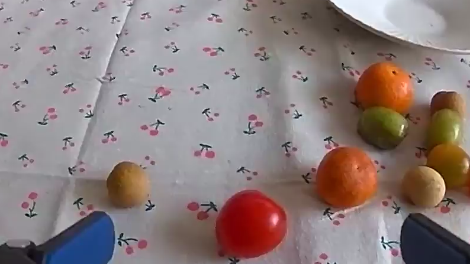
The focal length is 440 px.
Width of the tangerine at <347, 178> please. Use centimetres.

approx. 3.7 centimetres

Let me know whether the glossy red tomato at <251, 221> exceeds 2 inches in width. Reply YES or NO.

NO

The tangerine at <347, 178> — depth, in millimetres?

approx. 252 millimetres

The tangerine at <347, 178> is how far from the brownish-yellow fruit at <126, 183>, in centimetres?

approx. 12.9 centimetres

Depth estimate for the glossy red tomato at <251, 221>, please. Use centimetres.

approx. 23.1 centimetres

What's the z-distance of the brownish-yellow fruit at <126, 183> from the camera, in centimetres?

approx. 25.1 centimetres

